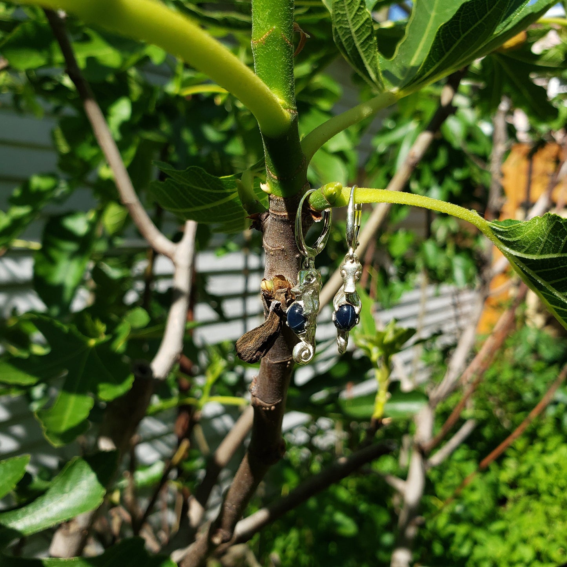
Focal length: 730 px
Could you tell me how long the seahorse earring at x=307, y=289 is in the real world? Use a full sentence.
Along its longest axis, the seahorse earring at x=307, y=289 measures 0.041 m.
